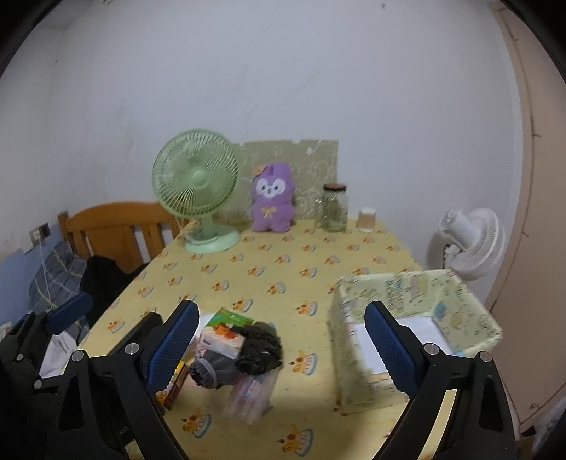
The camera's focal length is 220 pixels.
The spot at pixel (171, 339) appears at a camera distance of 8 cm.
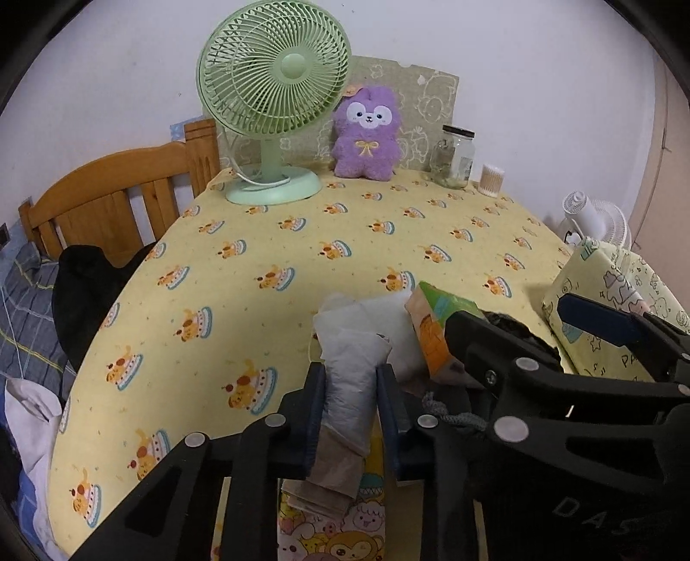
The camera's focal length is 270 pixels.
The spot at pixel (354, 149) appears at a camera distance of 46 cm.
